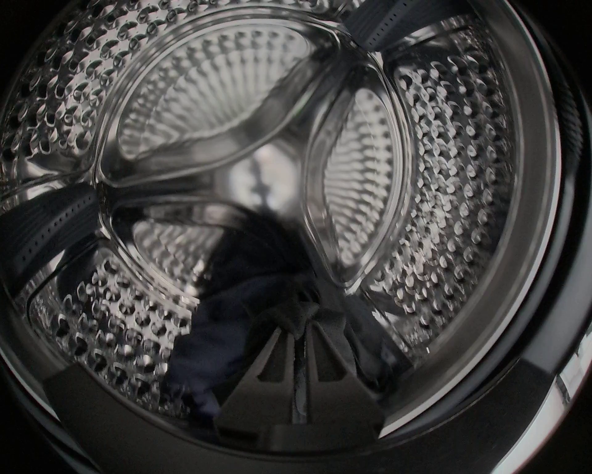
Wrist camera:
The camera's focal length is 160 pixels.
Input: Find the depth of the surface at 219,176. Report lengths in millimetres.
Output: 158 millimetres from the camera.
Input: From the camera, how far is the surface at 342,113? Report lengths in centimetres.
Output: About 17.1 centimetres.
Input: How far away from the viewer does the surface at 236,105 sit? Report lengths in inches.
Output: Somewhere near 5.4 inches.
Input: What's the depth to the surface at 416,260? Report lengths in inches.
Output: Looks like 8.7 inches.
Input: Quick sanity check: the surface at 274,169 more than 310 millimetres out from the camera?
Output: nope
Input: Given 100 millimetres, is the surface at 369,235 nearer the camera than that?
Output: nope
